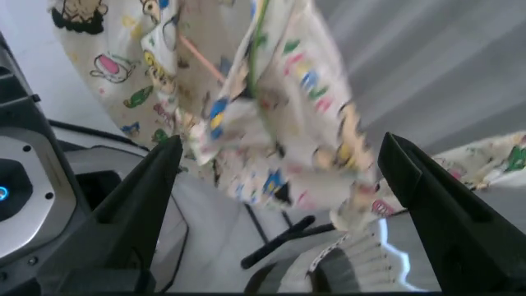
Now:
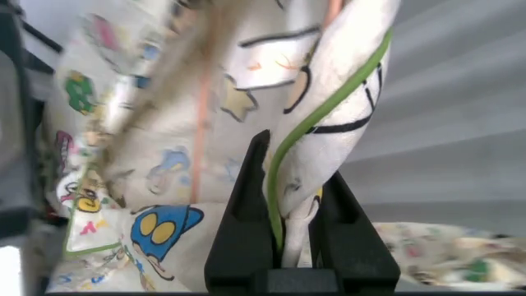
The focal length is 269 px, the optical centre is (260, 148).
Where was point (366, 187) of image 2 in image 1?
[412, 136]
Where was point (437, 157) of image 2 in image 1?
[471, 74]
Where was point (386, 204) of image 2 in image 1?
[440, 143]
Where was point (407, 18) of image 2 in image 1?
out of view
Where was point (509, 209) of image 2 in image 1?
out of view
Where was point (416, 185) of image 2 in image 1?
[462, 111]
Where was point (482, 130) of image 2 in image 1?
[507, 26]
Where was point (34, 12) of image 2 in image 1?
[63, 110]
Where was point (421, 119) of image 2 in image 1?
[437, 46]
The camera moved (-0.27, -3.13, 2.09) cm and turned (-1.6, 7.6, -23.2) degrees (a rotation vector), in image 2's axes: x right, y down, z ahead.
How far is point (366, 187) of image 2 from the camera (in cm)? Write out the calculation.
Match in image 1: (412, 136)
Lens distortion: small
With the camera's turn undone = (412, 136) rotated by (1.6, -7.6, 23.2) degrees = (363, 180)
Shift in y = 180 - 187 = -7 px, too small to triangulate
Depth ≈ 122.2 cm
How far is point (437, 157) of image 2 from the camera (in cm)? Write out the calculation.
Match in image 1: (471, 74)
Lens distortion: small
With the camera's turn undone = (471, 74) rotated by (1.6, -7.6, 23.2) degrees = (432, 148)
Shift in y = 148 - 157 = -9 px, too small to triangulate
Depth ≈ 99.4 cm
